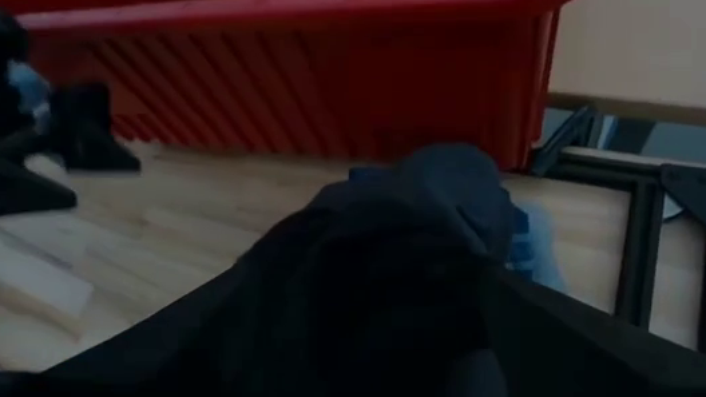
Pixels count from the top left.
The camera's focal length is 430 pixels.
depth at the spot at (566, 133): 16.8 inches
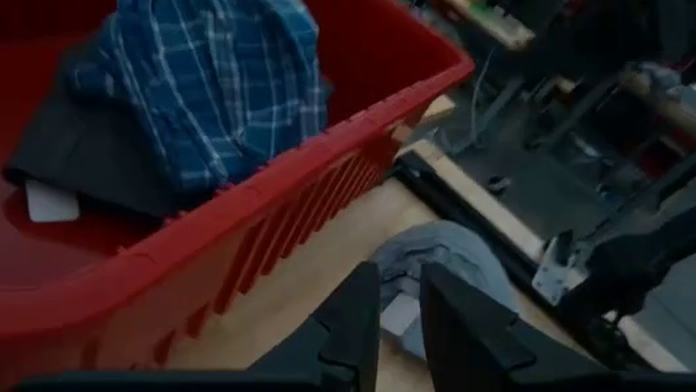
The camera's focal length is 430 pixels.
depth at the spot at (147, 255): 6.6 inches
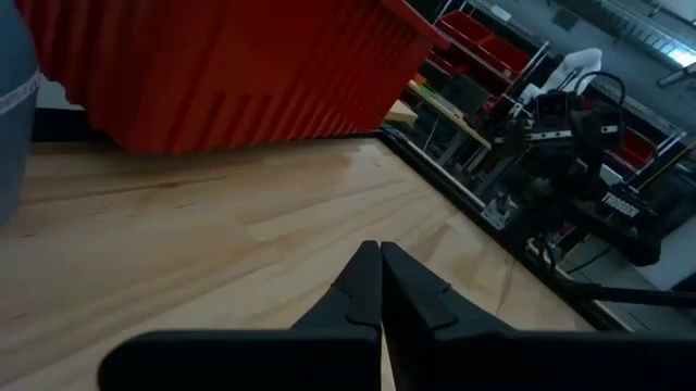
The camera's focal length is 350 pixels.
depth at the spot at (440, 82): 167.7 inches
